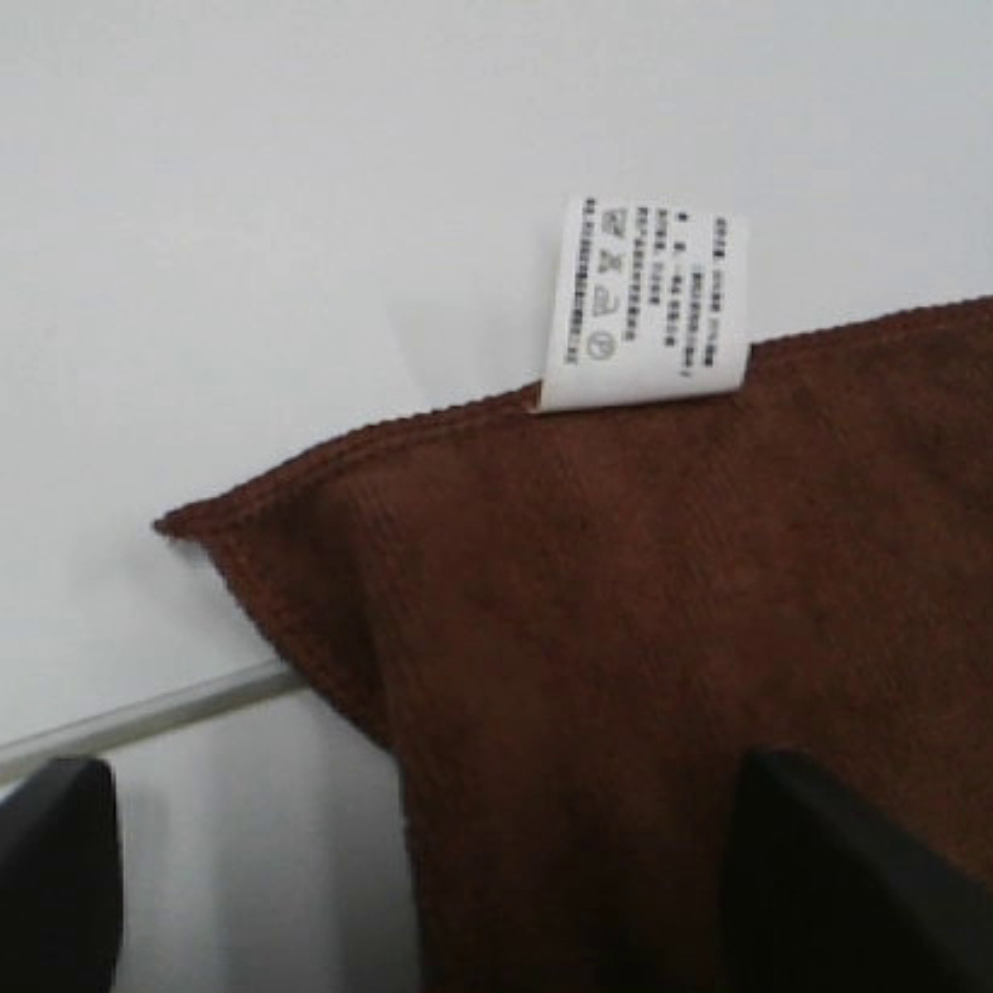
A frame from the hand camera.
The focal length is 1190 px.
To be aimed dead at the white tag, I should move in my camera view up.
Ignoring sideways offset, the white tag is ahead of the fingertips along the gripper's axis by 2.4 inches.
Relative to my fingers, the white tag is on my right.
